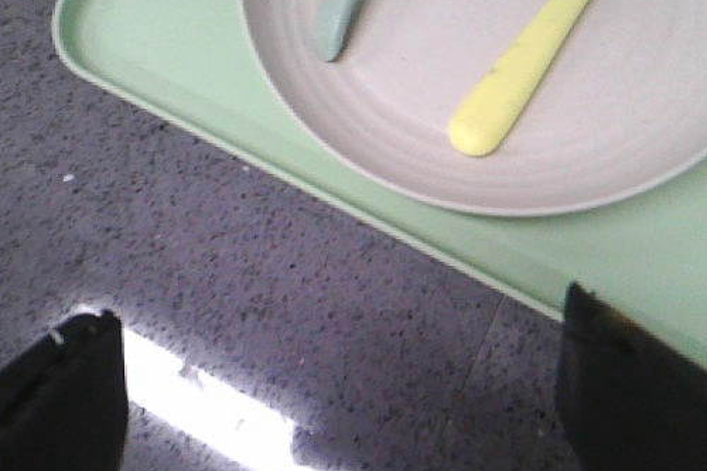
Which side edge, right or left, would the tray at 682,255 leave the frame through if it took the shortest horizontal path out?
right
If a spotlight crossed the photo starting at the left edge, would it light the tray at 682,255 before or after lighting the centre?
after
